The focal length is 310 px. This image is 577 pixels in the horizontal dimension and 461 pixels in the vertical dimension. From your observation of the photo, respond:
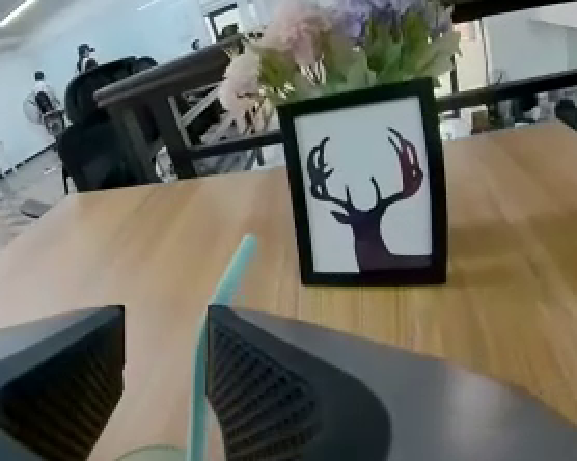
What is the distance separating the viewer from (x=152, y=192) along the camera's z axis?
680mm

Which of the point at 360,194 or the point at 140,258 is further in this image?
the point at 140,258

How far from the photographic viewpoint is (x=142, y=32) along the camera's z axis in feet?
13.58

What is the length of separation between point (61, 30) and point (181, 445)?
6504mm

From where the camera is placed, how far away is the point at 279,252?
0.44 m

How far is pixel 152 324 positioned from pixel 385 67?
384 millimetres

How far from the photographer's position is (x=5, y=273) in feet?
1.59

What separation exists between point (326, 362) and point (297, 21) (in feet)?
0.96

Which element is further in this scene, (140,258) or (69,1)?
(69,1)

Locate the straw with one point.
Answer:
(198, 420)

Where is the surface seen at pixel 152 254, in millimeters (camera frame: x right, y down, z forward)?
(-217, 46, 484)

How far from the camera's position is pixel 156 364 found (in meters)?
0.32

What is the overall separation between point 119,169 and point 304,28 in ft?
2.79

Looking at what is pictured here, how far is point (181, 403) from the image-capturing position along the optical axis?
0.28m

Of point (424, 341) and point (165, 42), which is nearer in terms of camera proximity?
point (424, 341)

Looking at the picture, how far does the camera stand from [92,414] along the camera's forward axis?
0.09 metres

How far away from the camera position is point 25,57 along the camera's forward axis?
392.0 cm

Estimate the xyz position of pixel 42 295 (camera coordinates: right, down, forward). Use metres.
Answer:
(-0.396, 0.134, 0.424)
